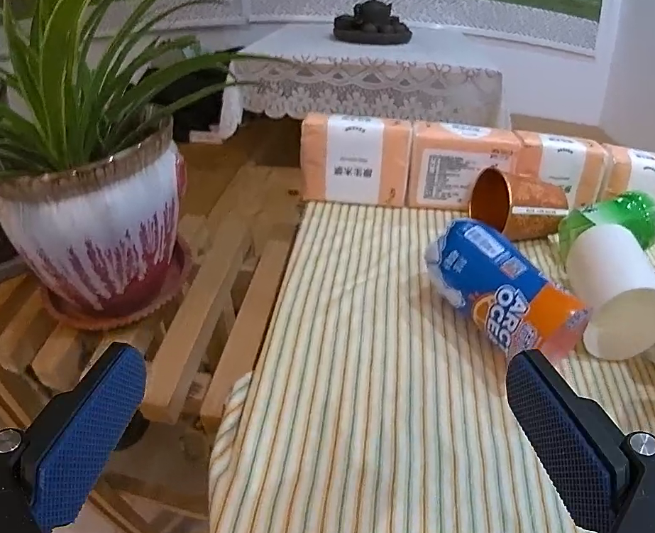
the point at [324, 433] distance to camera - 0.254 metres
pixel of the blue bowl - not found
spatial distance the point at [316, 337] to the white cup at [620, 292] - 0.221 metres
